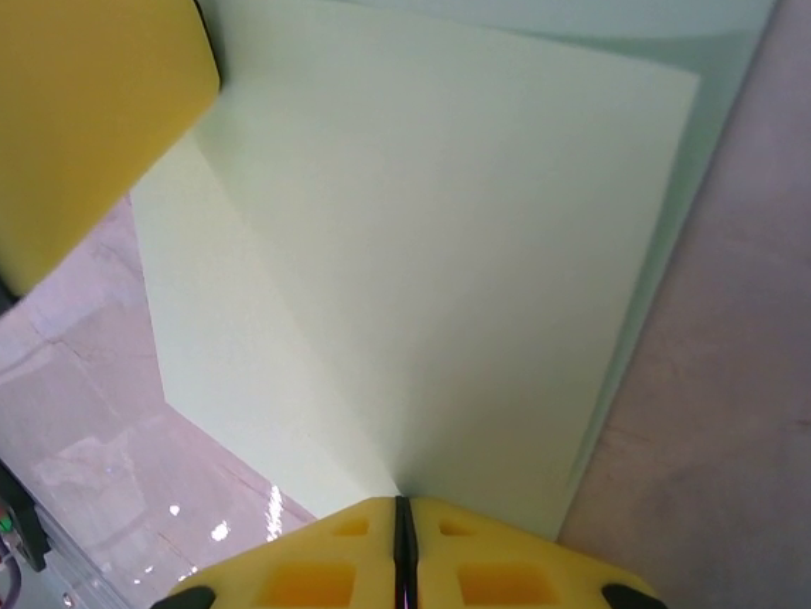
Operator: Which direction and how far sideways to align the fingertips with the paper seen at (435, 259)? Use cm.
Robot: 0.3cm right.
